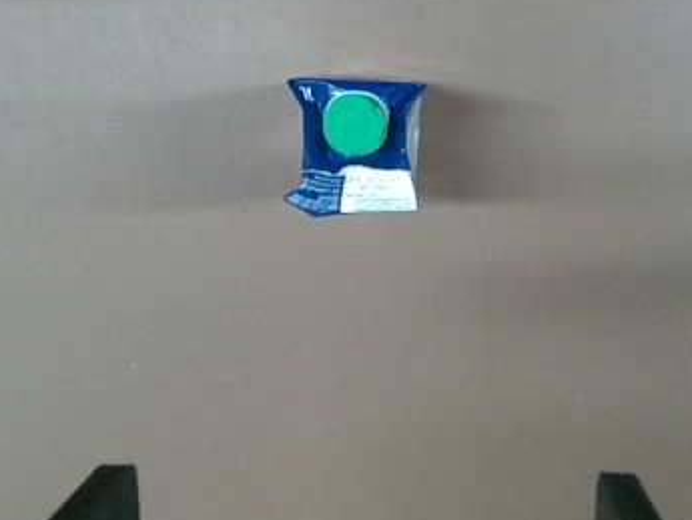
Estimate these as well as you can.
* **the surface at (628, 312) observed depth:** 60.5 cm
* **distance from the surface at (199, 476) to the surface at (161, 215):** 21.9 cm
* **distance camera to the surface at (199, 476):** 66.2 cm
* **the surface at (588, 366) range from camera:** 61.8 cm
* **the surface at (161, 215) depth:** 61.4 cm
